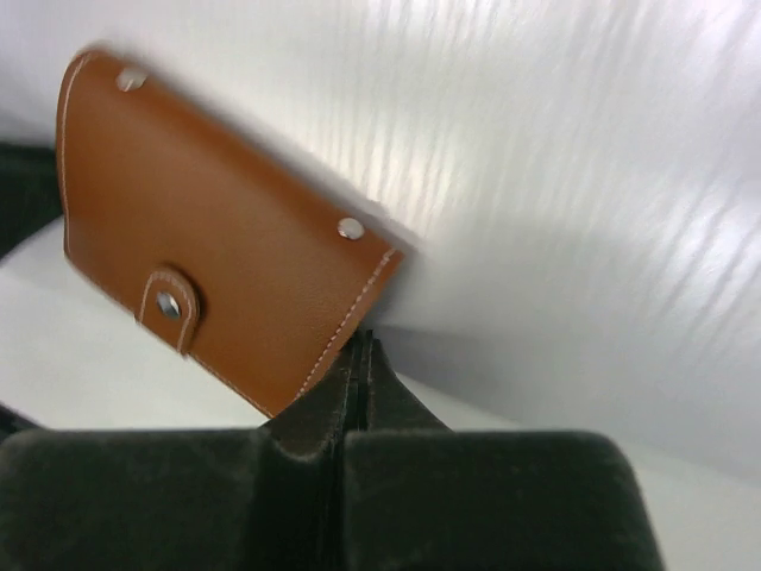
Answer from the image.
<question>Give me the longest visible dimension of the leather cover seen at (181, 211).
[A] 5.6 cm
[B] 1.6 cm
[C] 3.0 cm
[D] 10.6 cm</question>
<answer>D</answer>
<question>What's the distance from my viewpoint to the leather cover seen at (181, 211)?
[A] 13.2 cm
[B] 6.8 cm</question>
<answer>A</answer>
